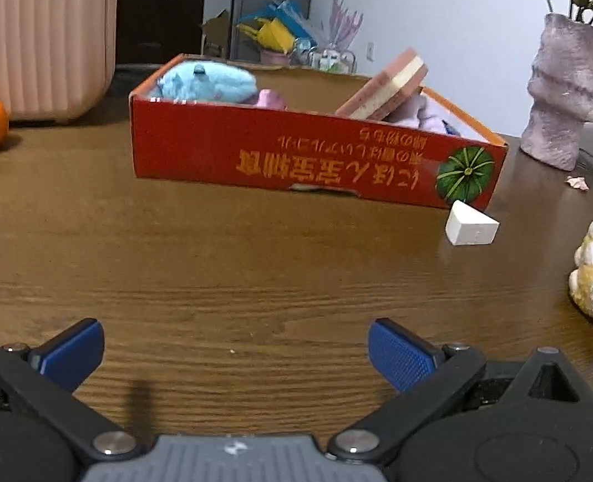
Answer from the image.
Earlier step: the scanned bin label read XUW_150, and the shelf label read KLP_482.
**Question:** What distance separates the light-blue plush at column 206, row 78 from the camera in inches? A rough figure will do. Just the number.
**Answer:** 13

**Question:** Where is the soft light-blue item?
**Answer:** In the red box, on the left

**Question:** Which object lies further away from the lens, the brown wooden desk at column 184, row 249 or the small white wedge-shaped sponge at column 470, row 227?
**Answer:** small white wedge-shaped sponge

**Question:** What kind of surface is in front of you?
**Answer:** A brown wooden tabletop

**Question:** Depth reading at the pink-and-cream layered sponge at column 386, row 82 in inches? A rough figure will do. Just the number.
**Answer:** 13

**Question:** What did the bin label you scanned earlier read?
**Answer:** XUW_150

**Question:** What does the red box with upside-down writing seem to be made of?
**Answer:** Cardboard

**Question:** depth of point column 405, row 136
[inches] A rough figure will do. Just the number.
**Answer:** 13

